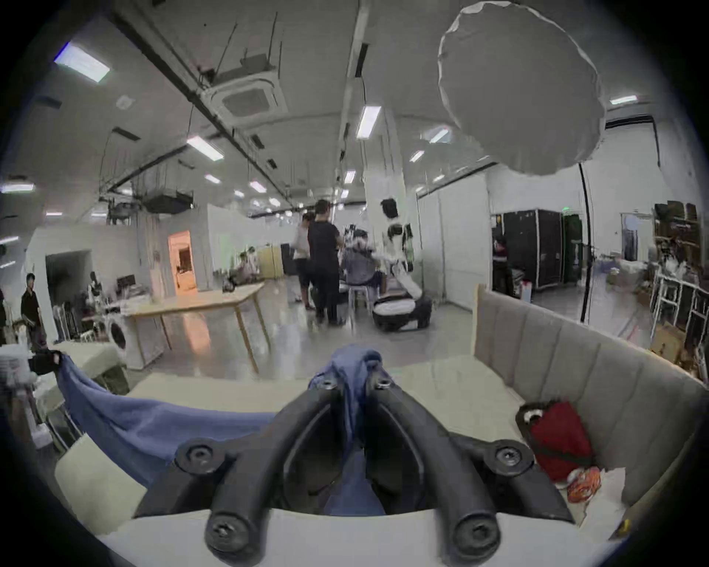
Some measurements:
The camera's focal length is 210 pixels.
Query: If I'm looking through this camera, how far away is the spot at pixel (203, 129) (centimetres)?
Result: ~298.7 centimetres.
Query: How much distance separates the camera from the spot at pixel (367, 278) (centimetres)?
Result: ~298.7 centimetres.
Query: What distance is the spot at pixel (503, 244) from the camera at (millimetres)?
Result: ~2772 millimetres.
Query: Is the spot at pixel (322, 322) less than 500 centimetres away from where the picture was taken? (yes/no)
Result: Yes.
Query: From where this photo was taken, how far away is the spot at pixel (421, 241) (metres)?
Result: ~3.759 metres.
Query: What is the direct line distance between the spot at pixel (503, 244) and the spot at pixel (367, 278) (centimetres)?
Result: ~227.2 centimetres.
